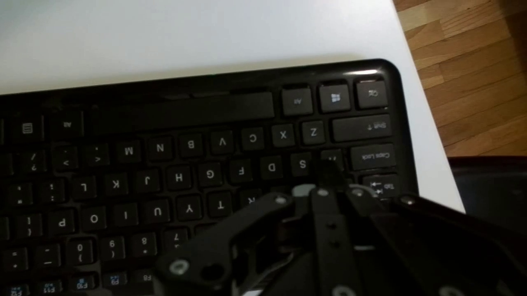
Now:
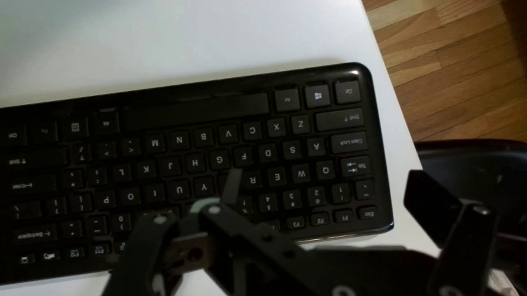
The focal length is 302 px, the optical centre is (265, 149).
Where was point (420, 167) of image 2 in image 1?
[456, 190]
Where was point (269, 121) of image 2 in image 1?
[274, 127]
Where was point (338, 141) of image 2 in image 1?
[360, 155]
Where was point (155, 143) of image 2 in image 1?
[129, 151]
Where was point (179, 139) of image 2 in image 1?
[160, 147]
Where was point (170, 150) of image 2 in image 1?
[147, 161]
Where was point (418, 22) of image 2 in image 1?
[421, 34]
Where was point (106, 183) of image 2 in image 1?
[63, 201]
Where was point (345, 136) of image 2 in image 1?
[368, 149]
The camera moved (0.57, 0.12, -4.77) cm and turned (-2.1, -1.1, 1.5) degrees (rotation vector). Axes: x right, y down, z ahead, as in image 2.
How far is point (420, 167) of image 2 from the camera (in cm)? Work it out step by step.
In image 1: (456, 190)
Lens distortion: small
Corrected for the turn = (456, 190) rotated by (2.1, 1.1, -1.5) degrees = (464, 174)
Disparity in x = 464 - 420 = 44 px
Pixels from centre = 464 - 265 = 199 px
Depth = (focal length * move right - pixels from centre * move ahead) / disparity = (302 * 0.57 - 199 * (-4.77)) / 44 = (172.14 - (-949.23)) / 44 = 1121.37 / 44 = 25.5 cm
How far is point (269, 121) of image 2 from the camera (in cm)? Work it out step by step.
In image 1: (274, 127)
Lens distortion: small
Corrected for the turn = (274, 127) rotated by (2.1, 1.1, -1.5) degrees = (279, 116)
Disparity in x = 279 - 269 = 10 px
Pixels from centre = 279 - 265 = 14 px
Depth = (focal length * move right - pixels from centre * move ahead) / disparity = (302 * 0.57 - 14 * (-4.77)) / 10 = (172.14 - (-66.78)) / 10 = 238.92 / 10 = 23.9 cm
